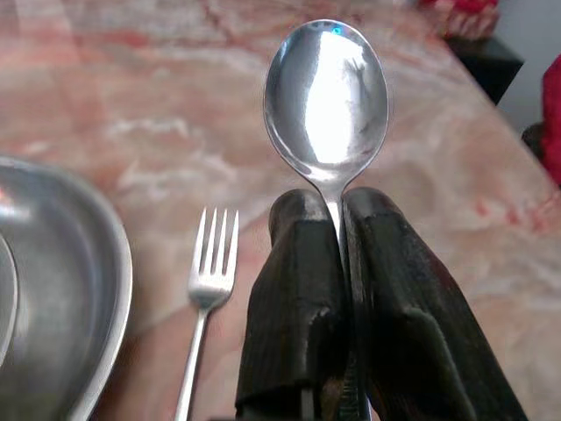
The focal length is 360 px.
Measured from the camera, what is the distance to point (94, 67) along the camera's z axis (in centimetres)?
34.3

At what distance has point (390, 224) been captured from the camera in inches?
2.90

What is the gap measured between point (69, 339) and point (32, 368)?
0.02 m

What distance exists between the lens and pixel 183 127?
0.28 meters

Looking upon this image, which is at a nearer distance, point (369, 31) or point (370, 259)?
point (370, 259)

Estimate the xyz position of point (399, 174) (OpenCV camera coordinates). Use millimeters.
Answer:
(92, -22, 275)

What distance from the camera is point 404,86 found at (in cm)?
39.0

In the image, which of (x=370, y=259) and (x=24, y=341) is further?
(x=24, y=341)

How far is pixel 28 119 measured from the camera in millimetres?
273

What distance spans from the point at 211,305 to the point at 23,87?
0.27 m

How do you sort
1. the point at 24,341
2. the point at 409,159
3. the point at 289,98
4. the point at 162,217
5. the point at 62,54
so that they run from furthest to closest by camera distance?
the point at 62,54, the point at 409,159, the point at 162,217, the point at 24,341, the point at 289,98

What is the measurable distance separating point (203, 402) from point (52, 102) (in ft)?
0.89

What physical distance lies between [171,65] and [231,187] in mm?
195

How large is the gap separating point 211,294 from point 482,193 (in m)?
0.21

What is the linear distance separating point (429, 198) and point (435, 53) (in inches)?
11.94

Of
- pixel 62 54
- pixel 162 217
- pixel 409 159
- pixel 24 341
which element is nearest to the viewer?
pixel 24 341

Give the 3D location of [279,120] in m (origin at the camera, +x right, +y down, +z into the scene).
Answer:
(0.000, -0.027, 0.117)

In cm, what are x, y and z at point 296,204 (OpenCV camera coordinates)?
(0.4, 0.0, 8.9)

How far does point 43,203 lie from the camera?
0.19m

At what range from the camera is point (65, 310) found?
16.7 centimetres

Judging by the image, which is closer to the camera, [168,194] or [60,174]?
[60,174]

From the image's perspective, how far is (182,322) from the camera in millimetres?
167

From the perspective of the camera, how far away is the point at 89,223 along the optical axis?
0.18 m
